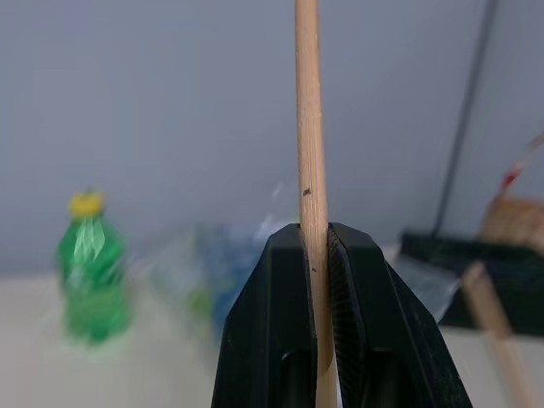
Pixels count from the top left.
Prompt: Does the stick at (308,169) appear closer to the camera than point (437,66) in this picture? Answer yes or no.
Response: Yes.

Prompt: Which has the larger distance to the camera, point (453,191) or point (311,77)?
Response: Point (453,191).

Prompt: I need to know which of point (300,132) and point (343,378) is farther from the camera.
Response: Point (300,132).

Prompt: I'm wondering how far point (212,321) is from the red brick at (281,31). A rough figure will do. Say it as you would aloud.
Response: Not in the image.

